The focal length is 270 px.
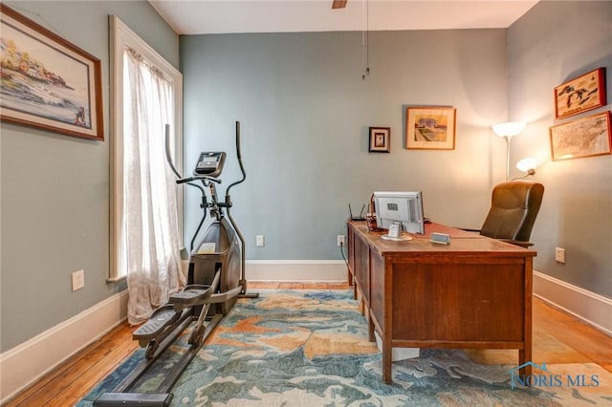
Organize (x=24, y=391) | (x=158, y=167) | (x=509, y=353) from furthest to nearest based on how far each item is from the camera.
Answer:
(x=158, y=167), (x=509, y=353), (x=24, y=391)

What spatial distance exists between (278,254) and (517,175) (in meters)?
2.73

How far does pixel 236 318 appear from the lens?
7.16ft

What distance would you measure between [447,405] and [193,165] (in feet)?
10.0

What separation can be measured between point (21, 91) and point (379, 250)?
204 cm

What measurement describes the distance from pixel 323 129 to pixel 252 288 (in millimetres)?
1922

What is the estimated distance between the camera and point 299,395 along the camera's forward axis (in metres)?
1.35

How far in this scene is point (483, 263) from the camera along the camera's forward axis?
4.48 ft

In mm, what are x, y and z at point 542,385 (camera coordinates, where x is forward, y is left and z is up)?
(1420, -1241, -956)

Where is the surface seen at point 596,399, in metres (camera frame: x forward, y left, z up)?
(1.32, -1.42, -0.96)

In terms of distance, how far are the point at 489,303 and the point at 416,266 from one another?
0.41 m

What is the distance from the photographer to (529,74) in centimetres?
271

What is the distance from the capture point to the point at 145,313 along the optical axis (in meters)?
2.17

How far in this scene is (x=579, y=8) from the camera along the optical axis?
2.17 meters

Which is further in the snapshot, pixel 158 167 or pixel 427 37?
pixel 427 37

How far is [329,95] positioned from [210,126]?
140 centimetres

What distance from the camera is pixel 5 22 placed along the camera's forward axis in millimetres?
1332

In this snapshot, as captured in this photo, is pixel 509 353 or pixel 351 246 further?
pixel 351 246

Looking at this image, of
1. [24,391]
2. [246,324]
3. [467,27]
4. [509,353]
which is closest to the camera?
[24,391]

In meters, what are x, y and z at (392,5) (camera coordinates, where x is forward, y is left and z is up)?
(2.60, -0.83, 1.90)

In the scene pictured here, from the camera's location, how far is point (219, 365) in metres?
1.59

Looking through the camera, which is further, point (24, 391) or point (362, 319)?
point (362, 319)

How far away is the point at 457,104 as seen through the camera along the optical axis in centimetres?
304
